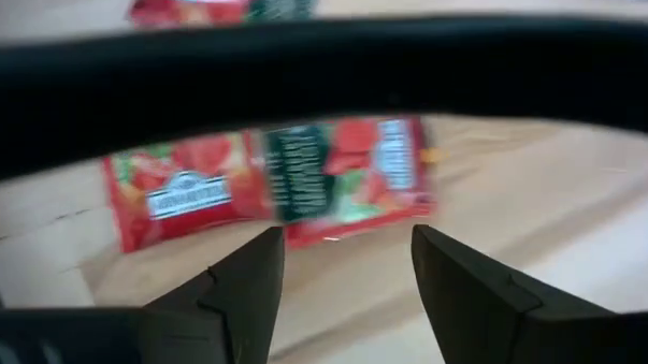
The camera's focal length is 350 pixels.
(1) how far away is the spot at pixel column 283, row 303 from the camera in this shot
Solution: 0.171 metres.
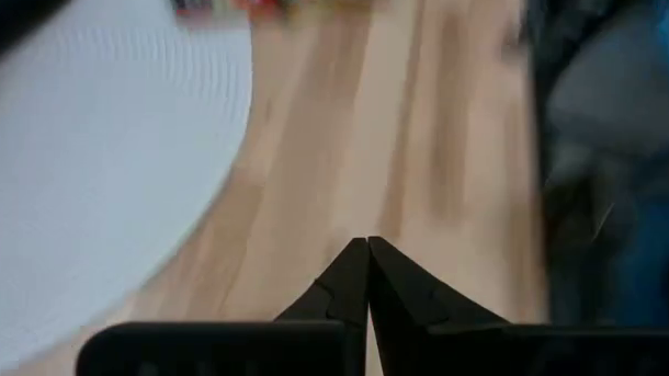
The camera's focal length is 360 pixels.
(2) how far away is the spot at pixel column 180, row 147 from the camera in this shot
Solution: 0.217 metres.
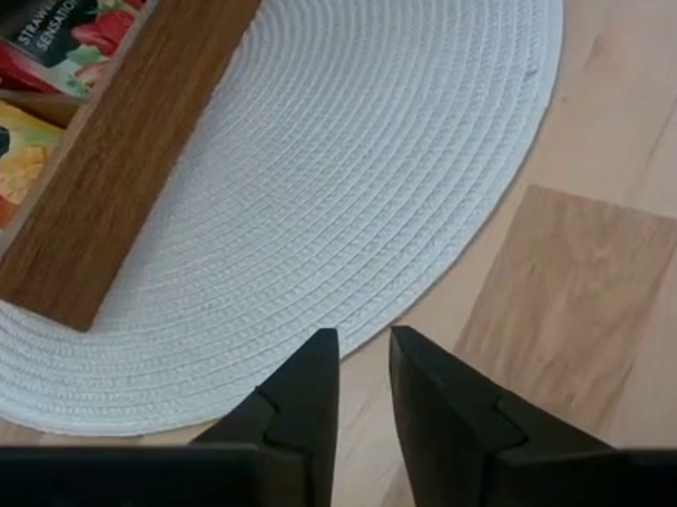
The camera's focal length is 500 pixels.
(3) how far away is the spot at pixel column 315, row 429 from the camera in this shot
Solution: 0.064 metres.
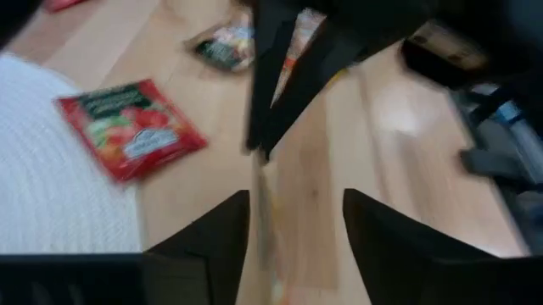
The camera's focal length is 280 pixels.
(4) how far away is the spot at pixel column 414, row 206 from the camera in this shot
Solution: 0.199 metres.
